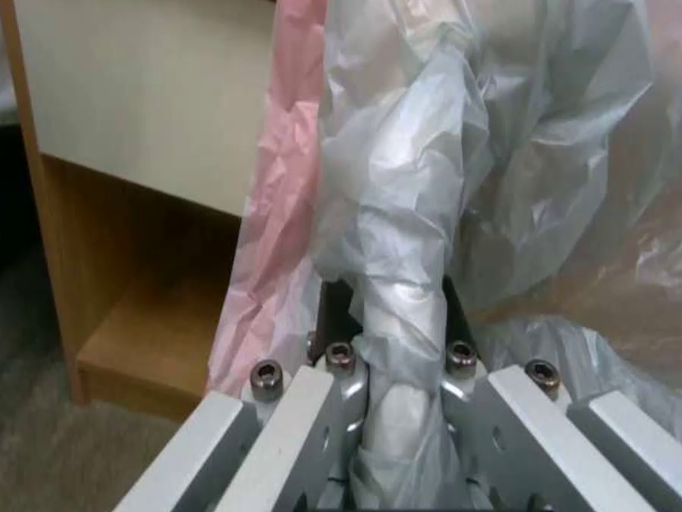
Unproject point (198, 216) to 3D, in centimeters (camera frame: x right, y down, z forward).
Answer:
(-26.3, -5.4, 68.9)

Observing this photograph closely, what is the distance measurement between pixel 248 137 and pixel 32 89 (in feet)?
0.62

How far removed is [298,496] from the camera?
7.2 cm

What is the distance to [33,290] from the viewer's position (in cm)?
57.4

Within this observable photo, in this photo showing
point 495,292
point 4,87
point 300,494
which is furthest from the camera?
point 4,87

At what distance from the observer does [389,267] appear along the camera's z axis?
10.1 centimetres

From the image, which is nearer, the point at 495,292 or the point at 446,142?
the point at 446,142

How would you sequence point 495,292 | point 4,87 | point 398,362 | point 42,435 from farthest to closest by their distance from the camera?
point 42,435, point 4,87, point 495,292, point 398,362

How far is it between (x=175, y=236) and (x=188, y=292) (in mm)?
107

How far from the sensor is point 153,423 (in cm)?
49.7

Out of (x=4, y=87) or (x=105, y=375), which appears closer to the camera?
(x=4, y=87)

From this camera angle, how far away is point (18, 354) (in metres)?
0.51

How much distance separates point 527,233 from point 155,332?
499 millimetres

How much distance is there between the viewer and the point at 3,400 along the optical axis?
46.8 cm

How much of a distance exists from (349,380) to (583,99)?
10.6cm

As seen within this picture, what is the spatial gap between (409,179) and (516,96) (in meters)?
0.05

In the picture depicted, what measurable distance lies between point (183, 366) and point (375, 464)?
0.46m

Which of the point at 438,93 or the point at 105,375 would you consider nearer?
the point at 438,93

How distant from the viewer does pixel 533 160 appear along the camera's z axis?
0.13m

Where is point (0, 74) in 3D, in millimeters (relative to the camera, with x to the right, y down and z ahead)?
(-312, -125, 343)

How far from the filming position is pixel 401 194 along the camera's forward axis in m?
0.10

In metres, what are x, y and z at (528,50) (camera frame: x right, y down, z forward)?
(0.059, -0.049, 0.115)

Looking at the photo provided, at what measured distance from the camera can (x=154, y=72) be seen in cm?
30.1
